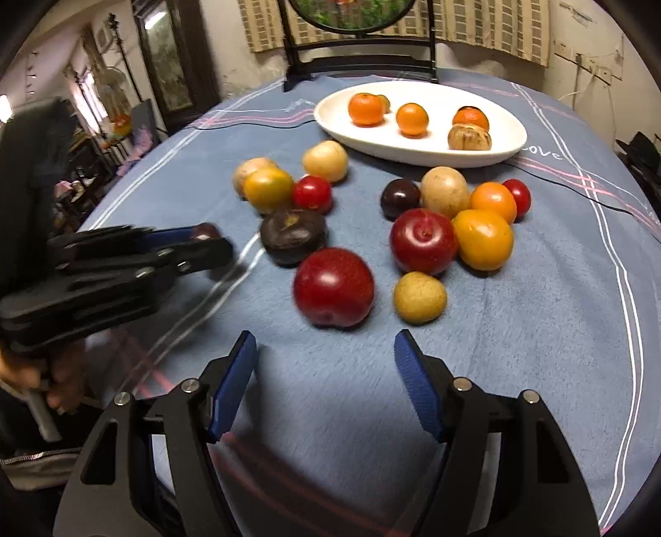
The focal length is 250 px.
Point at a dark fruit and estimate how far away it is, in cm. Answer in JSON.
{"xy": [294, 234], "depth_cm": 15.4}
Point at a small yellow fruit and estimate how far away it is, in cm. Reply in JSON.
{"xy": [418, 297], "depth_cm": 11.5}
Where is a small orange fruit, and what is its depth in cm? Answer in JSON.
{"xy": [467, 114], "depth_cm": 20.3}
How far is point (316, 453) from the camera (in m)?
0.091
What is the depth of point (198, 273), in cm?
17.5
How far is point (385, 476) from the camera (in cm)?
8.1
